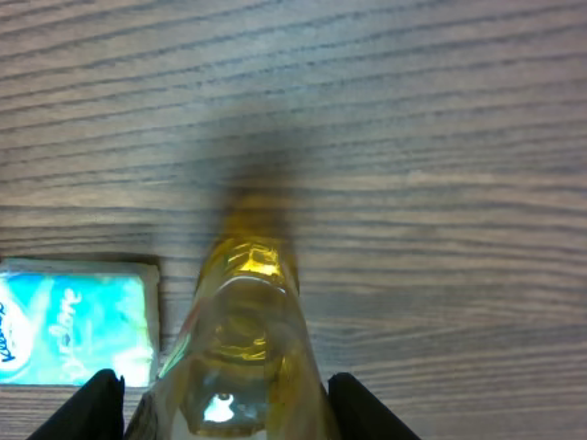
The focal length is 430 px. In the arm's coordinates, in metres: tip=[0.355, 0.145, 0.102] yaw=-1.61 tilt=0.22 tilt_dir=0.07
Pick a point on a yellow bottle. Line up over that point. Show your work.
Yellow bottle: pixel (232, 419)
Going straight down, the gripper lands at: (237, 394)
Offset right in the image: about -0.001 m
Offset up in the image: about 0.000 m
Image right, in the arm's axes = (cos(yaw), sin(yaw)) = (cos(-1.61), sin(-1.61)) = (-0.039, -0.999)
Image up, in the arm's axes = (-sin(yaw), cos(yaw)) = (0.999, -0.039)
Move = offset right * image right + offset up * image up = -0.001 * (-0.039, -0.999) + 0.000 * (0.999, -0.039) = (0.000, 0.001) m
Target = tip + move = (0.355, 0.145) + (0.000, 0.001) = (0.355, 0.146) m
Distance to move = sqrt(0.000^2 + 0.001^2) = 0.001 m
Already lined up (within 0.02 m)? 0.001 < 0.02, so yes
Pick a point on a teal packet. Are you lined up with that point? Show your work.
Teal packet: pixel (70, 310)
Going straight down, the gripper lands at: (237, 394)
Offset right in the image: about -0.072 m
Offset up in the image: about -0.015 m, ignoring height (the point only appears above the landing spot because of the viewpoint)
Image right, in the arm's axes = (cos(yaw), sin(yaw)) = (cos(-1.61), sin(-1.61)) = (-0.039, -0.999)
Image up, in the arm's axes = (-sin(yaw), cos(yaw)) = (0.999, -0.039)
Move = offset right * image right + offset up * image up = -0.072 * (-0.039, -0.999) + (-0.015) * (0.999, -0.039) = (-0.012, 0.073) m
Target = tip + move = (0.355, 0.145) + (-0.012, 0.073) = (0.343, 0.218) m
Distance to move = sqrt((-0.012)^2 + 0.073^2) = 0.074 m
Lined up (within 0.02 m)? 0.074 >= 0.02, so no
